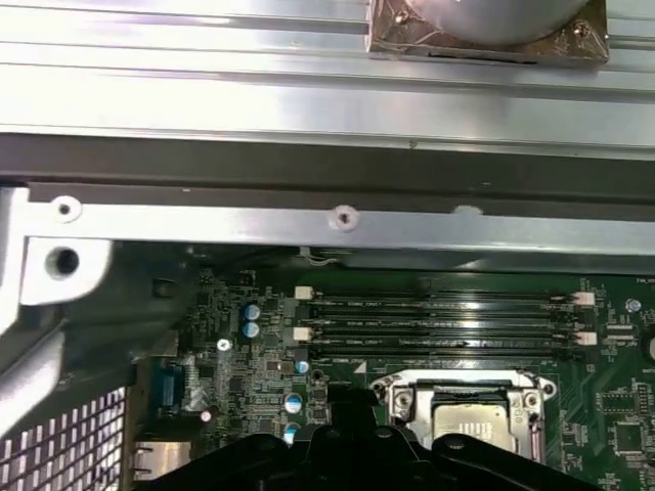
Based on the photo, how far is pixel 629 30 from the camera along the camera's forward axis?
0.908 ft

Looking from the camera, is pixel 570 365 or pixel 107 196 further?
pixel 570 365

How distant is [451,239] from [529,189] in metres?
0.018

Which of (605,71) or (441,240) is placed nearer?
(441,240)

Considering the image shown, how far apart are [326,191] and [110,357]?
0.298 ft

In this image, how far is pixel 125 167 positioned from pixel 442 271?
18.5 cm

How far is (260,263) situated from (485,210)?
0.157 metres

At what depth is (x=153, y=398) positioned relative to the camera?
201 mm

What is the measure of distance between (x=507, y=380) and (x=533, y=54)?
20.9 cm

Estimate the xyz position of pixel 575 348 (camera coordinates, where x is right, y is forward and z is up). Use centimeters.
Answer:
(13.4, 21.5, -5.2)

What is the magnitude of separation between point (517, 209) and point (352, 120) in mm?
205

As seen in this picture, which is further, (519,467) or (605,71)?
(605,71)

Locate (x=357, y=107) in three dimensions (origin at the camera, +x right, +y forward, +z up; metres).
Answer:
(0.021, 0.266, 0.094)

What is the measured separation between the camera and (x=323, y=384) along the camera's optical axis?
0.713 ft

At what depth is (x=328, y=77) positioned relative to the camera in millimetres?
263

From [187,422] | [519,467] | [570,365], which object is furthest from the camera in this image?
[570,365]

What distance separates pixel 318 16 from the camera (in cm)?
27.0

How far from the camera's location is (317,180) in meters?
0.075

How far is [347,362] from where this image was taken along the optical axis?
0.220 m

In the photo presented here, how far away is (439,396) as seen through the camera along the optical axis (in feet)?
0.705

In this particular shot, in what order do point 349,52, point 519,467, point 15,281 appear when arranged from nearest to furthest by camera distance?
point 15,281 < point 519,467 < point 349,52

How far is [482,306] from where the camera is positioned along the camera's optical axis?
0.740 feet

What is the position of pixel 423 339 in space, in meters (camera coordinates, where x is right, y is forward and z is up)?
(0.053, 0.222, -0.048)
